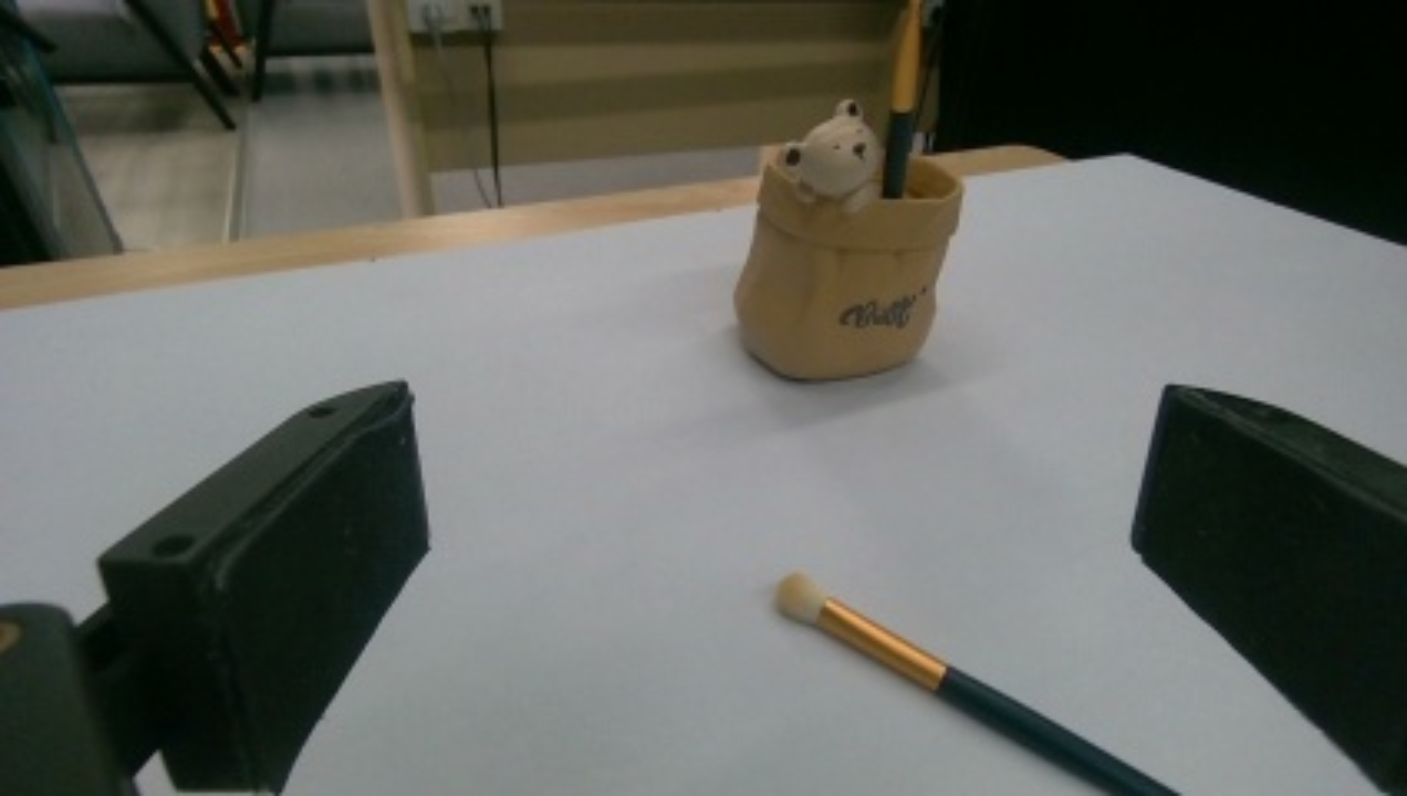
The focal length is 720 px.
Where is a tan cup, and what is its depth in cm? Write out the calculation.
Position in the image: (837, 283)
Endpoints: (750, 242), (934, 286)
Span in pixels = sqrt((934 - 750)**2 + (286 - 242)**2) = 189 px
Real span ~ 7.5 cm
Distance = focal length * real span / span in pixels = 720 * 7.5 / 189 = 28.6 cm
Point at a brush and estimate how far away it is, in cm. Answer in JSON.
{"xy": [804, 601], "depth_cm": 19.7}
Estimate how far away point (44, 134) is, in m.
1.418
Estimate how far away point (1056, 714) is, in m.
0.181
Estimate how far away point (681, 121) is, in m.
1.683
